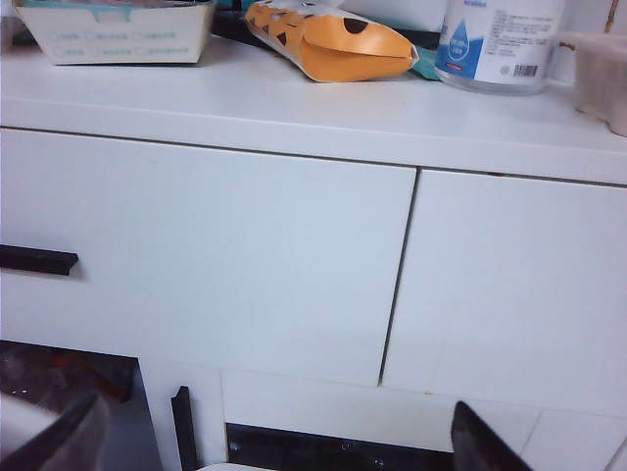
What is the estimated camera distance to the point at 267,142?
253 mm

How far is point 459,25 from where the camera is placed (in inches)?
12.17

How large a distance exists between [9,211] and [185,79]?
147 millimetres

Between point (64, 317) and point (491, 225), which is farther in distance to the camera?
point (64, 317)

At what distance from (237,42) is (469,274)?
1.026 ft

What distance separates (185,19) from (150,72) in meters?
0.04

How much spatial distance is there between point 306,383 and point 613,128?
27.5 centimetres

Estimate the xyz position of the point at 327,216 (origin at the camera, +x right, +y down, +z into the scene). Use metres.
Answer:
(0.005, -0.011, 0.273)

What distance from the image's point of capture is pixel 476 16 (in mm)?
297

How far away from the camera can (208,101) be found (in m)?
0.27

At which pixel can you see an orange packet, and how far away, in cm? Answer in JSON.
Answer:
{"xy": [328, 40], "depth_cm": 30.1}

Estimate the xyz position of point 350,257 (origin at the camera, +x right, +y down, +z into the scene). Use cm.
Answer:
(2.0, 1.5, 28.7)

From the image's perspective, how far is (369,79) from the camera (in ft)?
1.11

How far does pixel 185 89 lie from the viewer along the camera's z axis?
291mm

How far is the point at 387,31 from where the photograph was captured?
0.31 meters

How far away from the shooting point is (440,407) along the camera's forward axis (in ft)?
1.17

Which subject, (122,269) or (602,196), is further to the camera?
(122,269)

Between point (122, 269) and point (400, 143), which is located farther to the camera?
point (122, 269)
